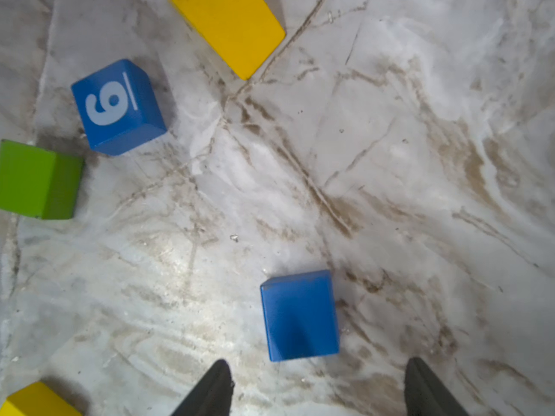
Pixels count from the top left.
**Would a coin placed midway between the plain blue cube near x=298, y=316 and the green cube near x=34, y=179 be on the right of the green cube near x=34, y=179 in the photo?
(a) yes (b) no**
a

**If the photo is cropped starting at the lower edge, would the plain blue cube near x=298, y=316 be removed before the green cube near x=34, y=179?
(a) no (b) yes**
b

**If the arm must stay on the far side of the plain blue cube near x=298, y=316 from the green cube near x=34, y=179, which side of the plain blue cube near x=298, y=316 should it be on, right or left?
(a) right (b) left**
a

